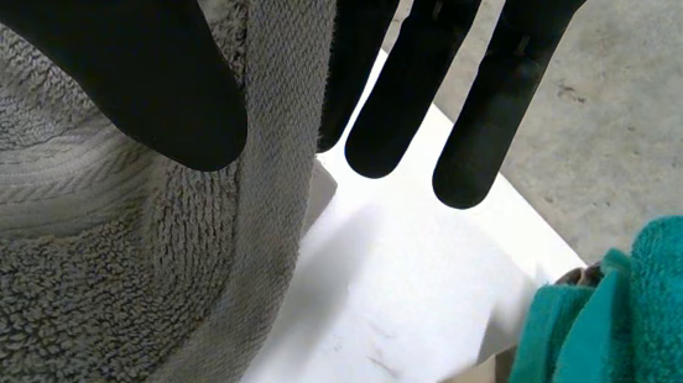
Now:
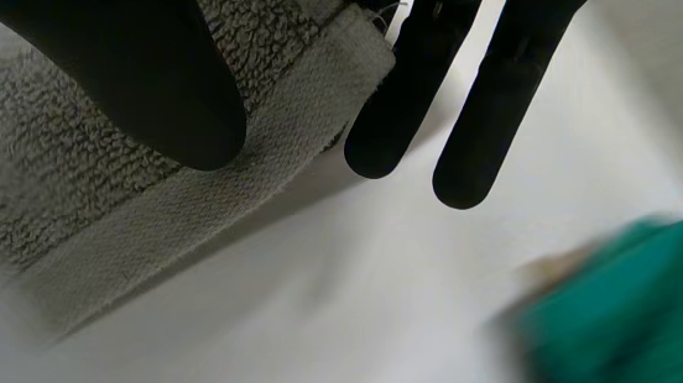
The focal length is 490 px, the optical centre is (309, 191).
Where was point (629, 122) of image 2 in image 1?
hidden
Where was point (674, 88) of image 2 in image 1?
[519, 129]
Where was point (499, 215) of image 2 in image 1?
[400, 315]
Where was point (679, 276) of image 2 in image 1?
[639, 355]
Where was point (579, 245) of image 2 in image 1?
[492, 321]
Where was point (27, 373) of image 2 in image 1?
out of view
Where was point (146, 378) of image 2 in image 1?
out of view
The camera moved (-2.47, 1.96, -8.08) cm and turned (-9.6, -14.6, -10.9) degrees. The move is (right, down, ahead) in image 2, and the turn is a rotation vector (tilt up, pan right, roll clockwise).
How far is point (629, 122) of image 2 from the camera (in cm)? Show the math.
Match in image 1: hidden, so can't triangulate
Depth by eye ≈ 51.6 cm
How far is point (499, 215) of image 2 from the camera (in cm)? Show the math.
Match in image 1: (400, 315)
Lens distortion: small
Without the rotation = (400, 315) rotated by (9.6, 14.6, 10.9) degrees = (513, 264)
Parallax in y = 264 - 215 = 49 px
Pixels from centre = 264 - 191 = 73 px
Depth = (focal length × move down - pixels from centre × move ahead) / parallax = (490 × 1.96 - 73 × (-8.08)) / 49 = (960.4 - (-589.84)) / 49 = 1550.24 / 49 = 31.6 cm
